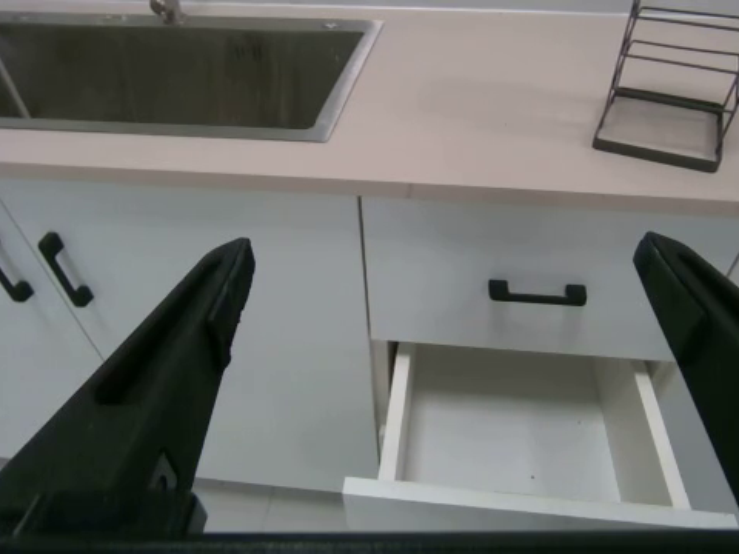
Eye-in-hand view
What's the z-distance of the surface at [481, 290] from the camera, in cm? 54.1 cm
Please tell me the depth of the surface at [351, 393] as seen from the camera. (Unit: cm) 70.0 cm
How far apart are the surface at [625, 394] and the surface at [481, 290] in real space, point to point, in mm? 275 mm
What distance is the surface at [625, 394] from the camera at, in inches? 24.9 in
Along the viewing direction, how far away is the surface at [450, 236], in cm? 50.0 cm
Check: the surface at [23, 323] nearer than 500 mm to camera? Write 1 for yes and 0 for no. 0
